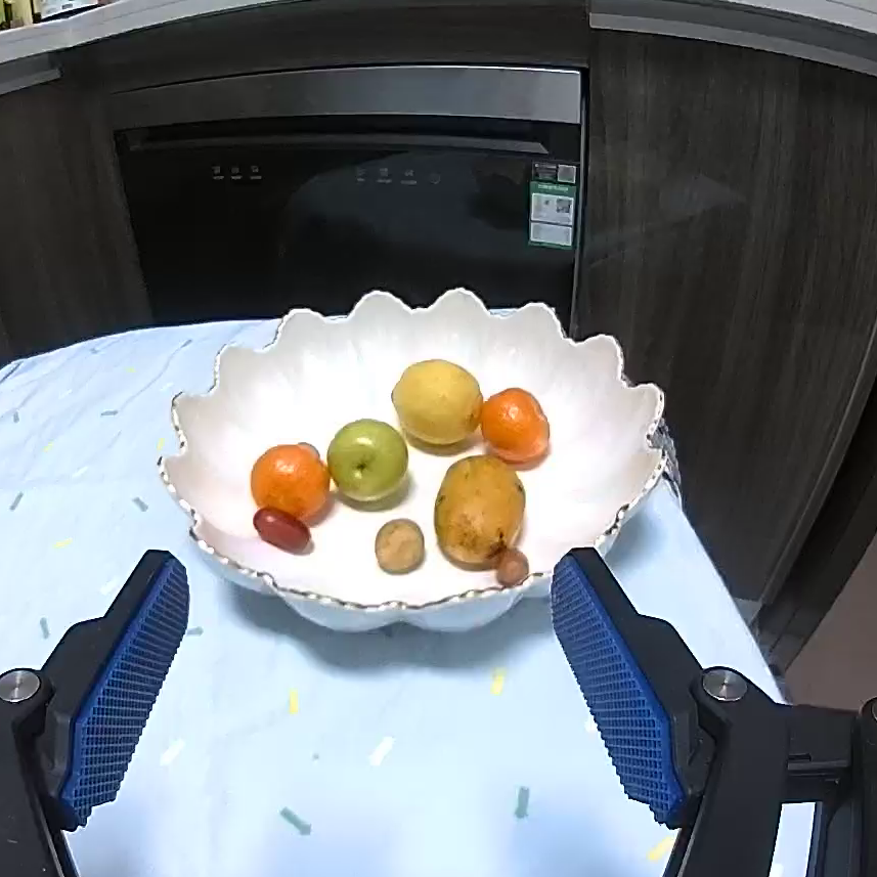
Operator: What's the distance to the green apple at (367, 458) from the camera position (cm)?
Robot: The green apple at (367, 458) sits about 35.2 cm away.
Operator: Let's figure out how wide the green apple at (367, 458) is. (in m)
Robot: About 0.046 m across.
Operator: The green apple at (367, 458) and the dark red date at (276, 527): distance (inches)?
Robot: I'd say 2.5 in.
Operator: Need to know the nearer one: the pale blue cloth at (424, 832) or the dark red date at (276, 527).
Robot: The nearer one is the pale blue cloth.
